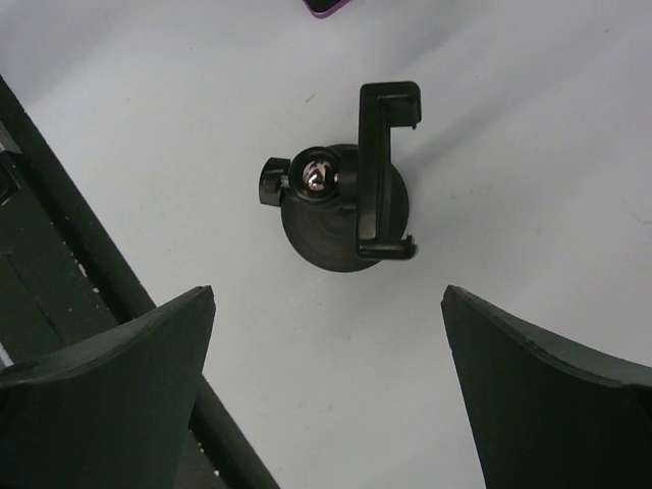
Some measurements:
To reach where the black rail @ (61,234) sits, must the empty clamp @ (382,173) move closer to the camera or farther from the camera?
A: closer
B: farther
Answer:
B
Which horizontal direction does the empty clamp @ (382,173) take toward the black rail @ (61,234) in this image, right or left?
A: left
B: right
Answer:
A
